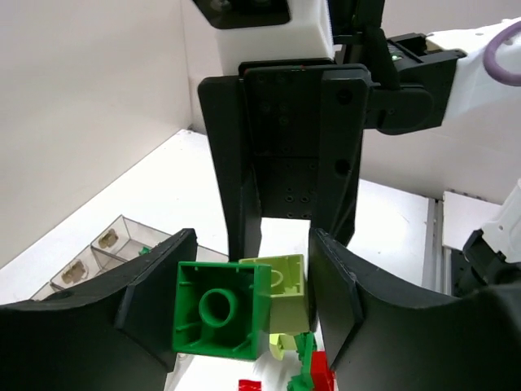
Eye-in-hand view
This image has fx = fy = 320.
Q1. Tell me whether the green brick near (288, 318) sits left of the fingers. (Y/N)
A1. N

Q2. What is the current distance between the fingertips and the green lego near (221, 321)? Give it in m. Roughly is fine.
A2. approx. 0.05 m

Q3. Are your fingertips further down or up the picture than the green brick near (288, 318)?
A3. up

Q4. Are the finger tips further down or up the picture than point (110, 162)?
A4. down

